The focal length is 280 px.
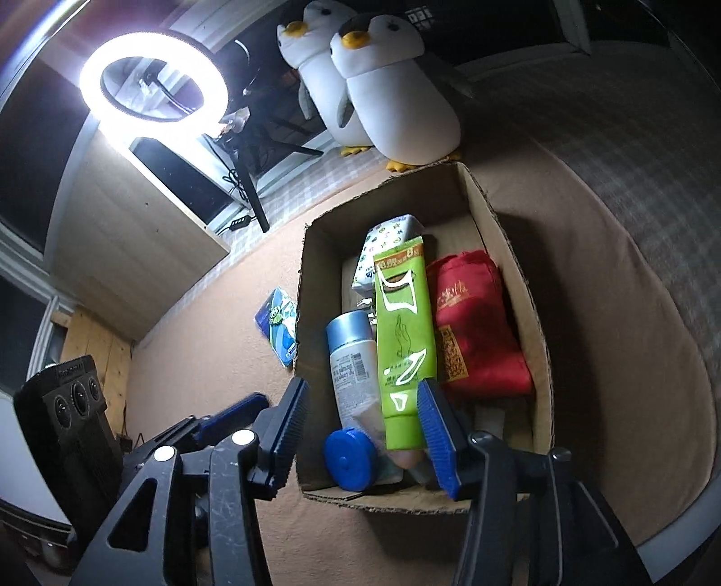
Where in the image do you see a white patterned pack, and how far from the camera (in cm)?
[387,243], 23.4 cm

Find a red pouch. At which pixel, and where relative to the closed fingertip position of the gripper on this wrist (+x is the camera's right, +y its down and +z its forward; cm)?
[478,333], offset (7.3, -2.2, 3.8)

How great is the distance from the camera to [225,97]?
0.952 feet

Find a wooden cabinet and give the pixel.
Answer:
[135,252]

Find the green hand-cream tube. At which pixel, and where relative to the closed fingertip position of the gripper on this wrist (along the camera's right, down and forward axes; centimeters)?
(405, 343), offset (2.6, -1.6, 4.3)

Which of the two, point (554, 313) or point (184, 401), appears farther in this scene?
point (184, 401)

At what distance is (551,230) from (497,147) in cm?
14.7

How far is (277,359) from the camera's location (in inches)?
12.18

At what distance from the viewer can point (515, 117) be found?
0.28m

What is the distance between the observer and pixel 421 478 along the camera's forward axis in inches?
6.63

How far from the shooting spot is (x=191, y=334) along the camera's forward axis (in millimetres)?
448

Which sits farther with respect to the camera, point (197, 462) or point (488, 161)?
point (488, 161)

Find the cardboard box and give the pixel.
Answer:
[513, 252]

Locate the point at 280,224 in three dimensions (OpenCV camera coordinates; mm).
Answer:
(-136, -144, 431)

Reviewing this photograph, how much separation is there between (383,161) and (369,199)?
0.17m

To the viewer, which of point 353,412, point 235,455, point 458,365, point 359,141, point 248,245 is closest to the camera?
point 235,455

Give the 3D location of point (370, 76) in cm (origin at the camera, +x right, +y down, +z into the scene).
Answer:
(0.8, -23.3, 20.1)

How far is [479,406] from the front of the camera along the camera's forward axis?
17.3cm

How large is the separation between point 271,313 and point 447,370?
9.51 inches

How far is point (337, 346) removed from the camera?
230 mm

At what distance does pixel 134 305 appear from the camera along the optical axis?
0.54 meters

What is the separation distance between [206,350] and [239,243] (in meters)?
0.22

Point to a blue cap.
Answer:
(351, 460)
